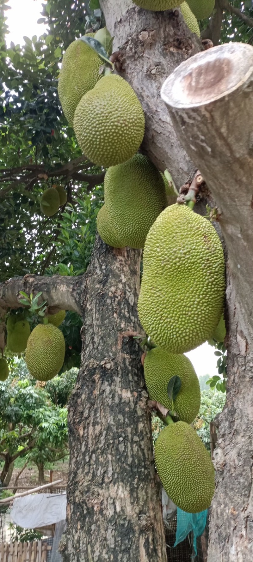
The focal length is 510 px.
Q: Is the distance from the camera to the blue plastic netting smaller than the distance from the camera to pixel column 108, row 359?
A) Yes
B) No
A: B
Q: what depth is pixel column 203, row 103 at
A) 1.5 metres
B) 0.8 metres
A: A
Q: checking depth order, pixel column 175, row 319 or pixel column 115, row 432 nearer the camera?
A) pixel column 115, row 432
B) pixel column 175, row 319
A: B
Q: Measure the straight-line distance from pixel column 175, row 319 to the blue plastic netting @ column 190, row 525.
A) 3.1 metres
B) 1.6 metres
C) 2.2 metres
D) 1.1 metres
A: A
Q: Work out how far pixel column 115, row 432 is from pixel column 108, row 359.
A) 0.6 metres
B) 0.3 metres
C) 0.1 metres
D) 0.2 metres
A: B
